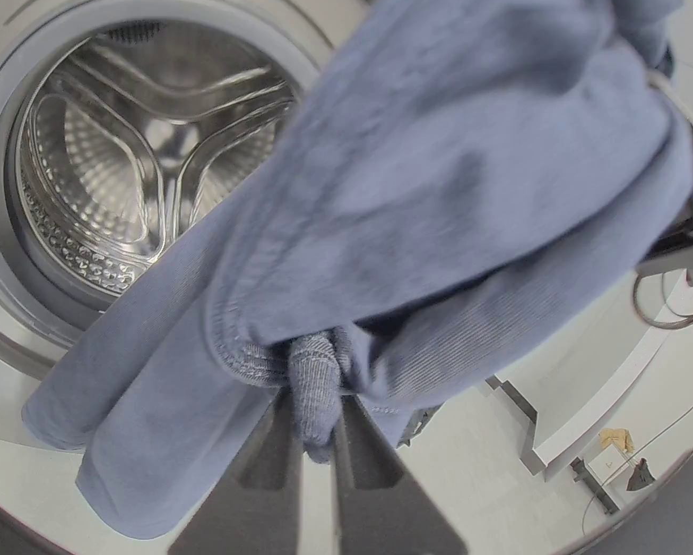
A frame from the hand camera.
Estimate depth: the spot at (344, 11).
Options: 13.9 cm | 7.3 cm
13.9 cm
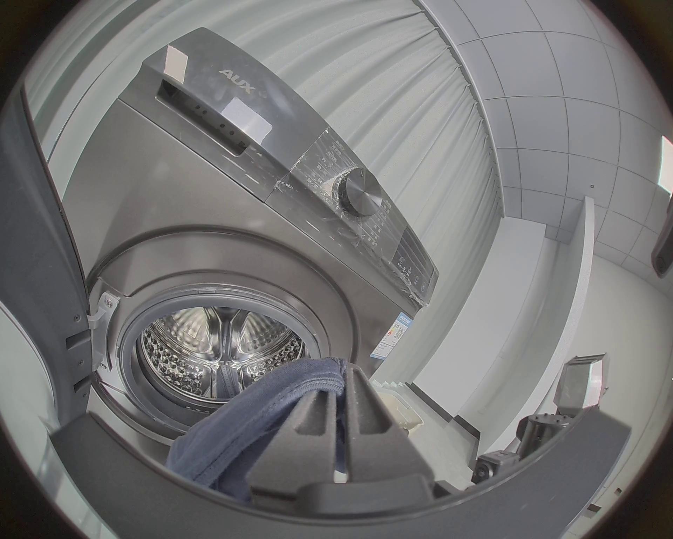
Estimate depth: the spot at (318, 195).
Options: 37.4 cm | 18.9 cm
18.9 cm
